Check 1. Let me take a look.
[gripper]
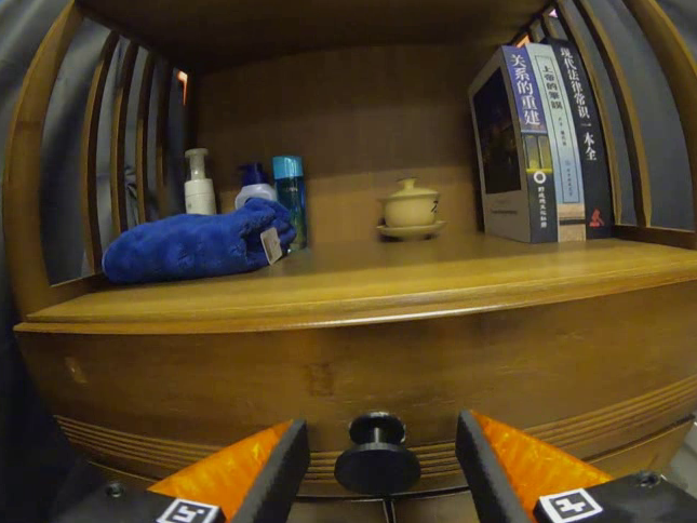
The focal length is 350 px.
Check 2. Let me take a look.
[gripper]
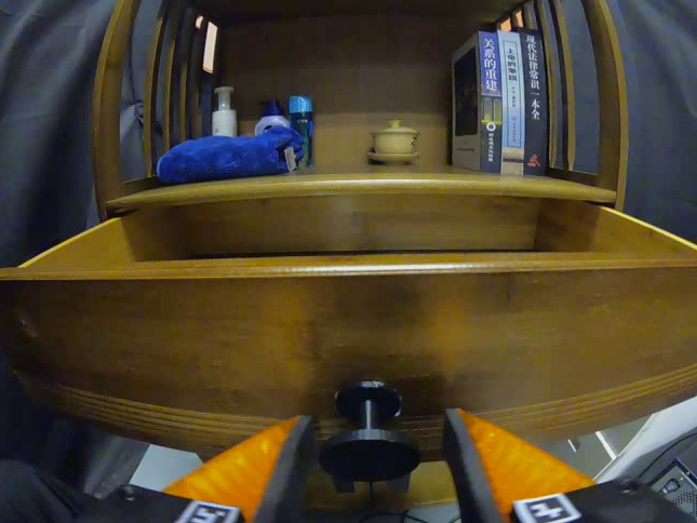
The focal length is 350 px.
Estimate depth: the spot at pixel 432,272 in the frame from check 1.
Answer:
about 22.6 centimeters
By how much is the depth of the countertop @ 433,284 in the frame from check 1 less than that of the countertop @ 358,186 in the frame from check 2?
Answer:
12.1 centimeters
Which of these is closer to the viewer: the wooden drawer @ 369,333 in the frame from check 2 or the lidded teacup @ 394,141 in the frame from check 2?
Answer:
the wooden drawer
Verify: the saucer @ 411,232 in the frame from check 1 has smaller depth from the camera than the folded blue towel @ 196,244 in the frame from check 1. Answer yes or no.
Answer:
no
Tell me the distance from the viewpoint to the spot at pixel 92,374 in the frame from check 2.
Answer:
about 16.7 centimeters
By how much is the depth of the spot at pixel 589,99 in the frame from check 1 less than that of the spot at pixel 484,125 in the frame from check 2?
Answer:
14.4 centimeters
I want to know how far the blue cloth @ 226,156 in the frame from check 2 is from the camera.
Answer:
about 40.9 centimeters
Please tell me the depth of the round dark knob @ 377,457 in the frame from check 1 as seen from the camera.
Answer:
about 13.3 centimeters
